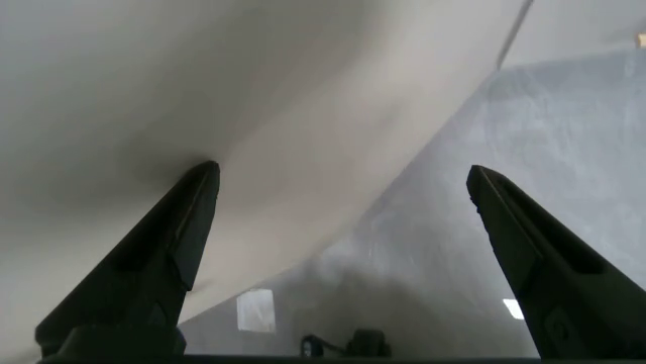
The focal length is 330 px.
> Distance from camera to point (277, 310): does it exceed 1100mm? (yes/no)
No
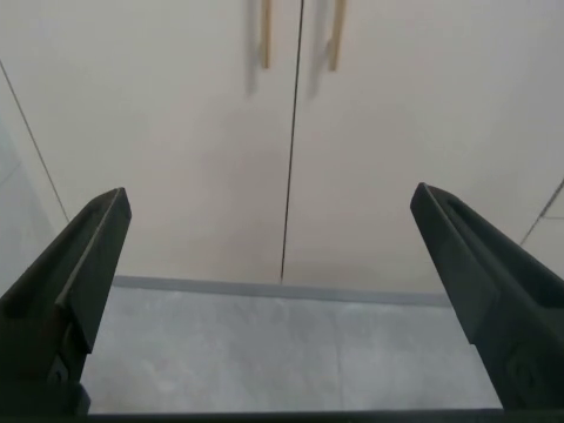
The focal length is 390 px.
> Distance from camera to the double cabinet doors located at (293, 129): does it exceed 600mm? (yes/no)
No
